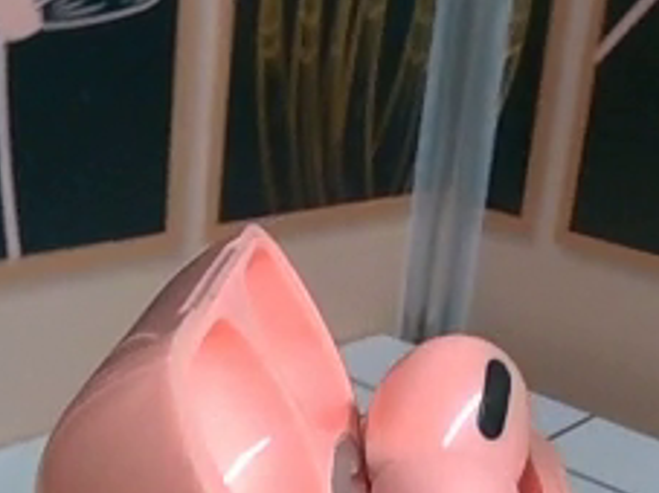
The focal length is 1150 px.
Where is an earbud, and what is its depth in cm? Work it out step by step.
Position in the image: (448, 416)
Edge pixels: (364, 432), (529, 432)
Apparent size = 529 - 364 = 165 px
Actual size ≈ 1.4 cm
Distance from the camera = focal length * actual size / apparent size = 1150 * 1.4 / 165 = 9.8 cm
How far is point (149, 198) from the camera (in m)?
0.69
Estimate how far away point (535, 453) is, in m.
0.10
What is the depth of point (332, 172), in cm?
82.5
